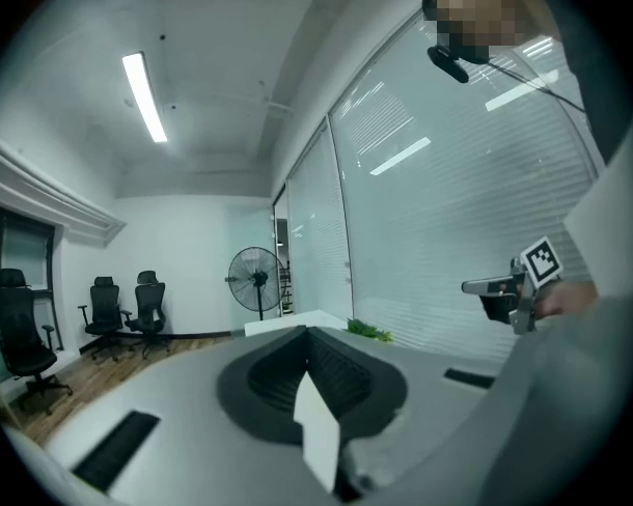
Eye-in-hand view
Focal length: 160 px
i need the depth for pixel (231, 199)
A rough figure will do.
approximately 2.5 m
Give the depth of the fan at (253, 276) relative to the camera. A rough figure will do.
approximately 1.7 m
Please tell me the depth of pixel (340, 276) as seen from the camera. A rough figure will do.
approximately 1.0 m
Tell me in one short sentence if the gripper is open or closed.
It isn't clear from this view whether the gripper is open or closed.
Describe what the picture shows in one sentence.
A fisheye view of an office room shows a pale table with a black object on it, black office chairs and a standing fan near the back wall, and a person at the right holding a device with a square black-and-white marker.
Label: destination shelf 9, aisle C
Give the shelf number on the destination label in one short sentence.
The destination is shelf 9.
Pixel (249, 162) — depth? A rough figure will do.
approximately 2.7 m
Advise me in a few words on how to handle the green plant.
Gently, without crushing its leaves.
